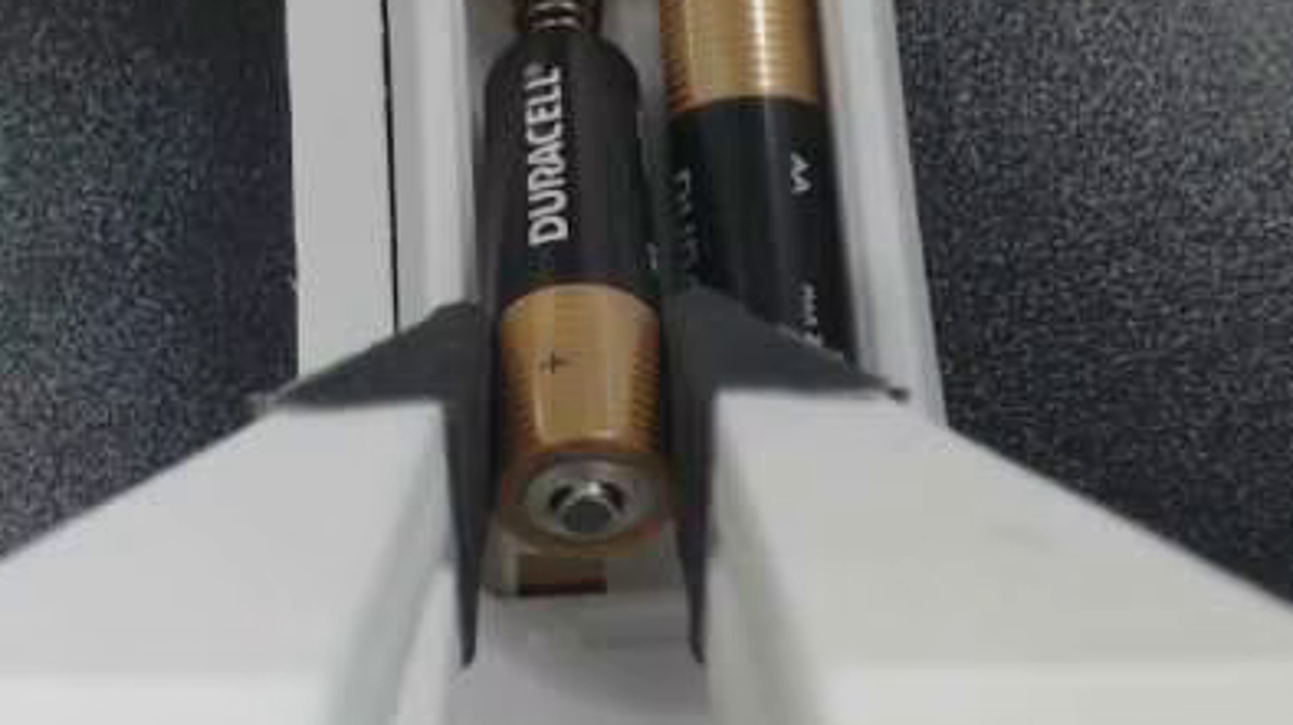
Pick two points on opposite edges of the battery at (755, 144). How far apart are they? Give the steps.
Actual span: about 1.3 cm
Opposite edges: (671, 154), (828, 137)
Span in the image = sqrt((828 - 671)^2 + (154 - 137)^2) = 158 px
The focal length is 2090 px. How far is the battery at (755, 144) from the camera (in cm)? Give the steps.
Depth = focal length * actual span / span in the image = 2090 * 1.3 / 158 = 17.2 cm
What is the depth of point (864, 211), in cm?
17.0
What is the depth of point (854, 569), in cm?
7.7
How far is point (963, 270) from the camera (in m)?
0.19
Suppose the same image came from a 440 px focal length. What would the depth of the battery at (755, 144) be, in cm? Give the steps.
Depth = focal length * actual span / span in the image = 440 * 1.3 / 158 = 3.6 cm
